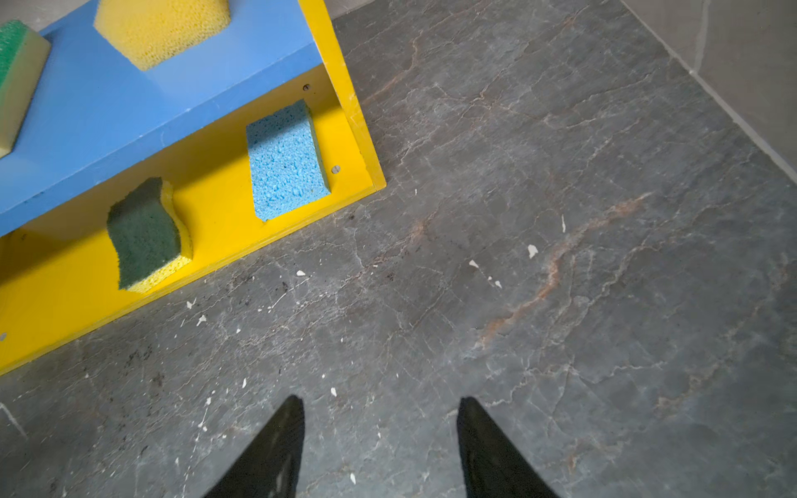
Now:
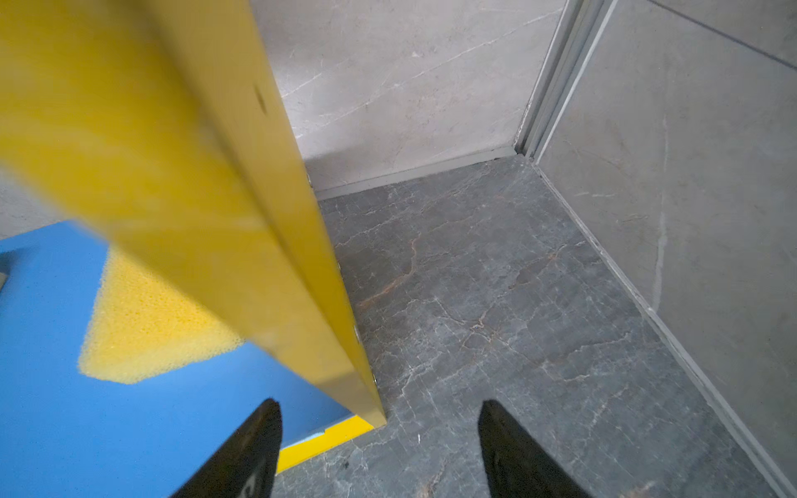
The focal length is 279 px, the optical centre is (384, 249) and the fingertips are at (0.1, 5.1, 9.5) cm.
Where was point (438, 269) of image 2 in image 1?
[439, 59]
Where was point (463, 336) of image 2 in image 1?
[462, 109]
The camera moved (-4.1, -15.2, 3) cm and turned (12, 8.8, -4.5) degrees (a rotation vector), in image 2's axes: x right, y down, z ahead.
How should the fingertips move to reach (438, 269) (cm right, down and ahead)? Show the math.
Match in image 1: (439, 59)
Lens distortion: small, but non-square pixels can throw off triangulation
Depth ≈ 33.3 cm
Right of the camera ≈ 6.4 cm
Down from the camera ≈ 2.2 cm
Offset = (right, down, depth) − fingertips = (6.4, 2.2, 33.3) − (0.1, 5.1, 9.5) = (6.3, -2.9, 23.8) cm
Would closing now pinch that exact spot? no
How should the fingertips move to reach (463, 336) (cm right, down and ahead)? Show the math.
Match in image 1: (462, 109)
Lens distortion: small, but non-square pixels can throw off triangulation
Depth ≈ 29.2 cm
Right of the camera ≈ 8.3 cm
Down from the camera ≈ 8.5 cm
Offset = (right, down, depth) − fingertips = (8.3, 8.5, 29.2) − (0.1, 5.1, 9.5) = (8.2, 3.4, 19.7) cm
Would closing now pinch that exact spot? no
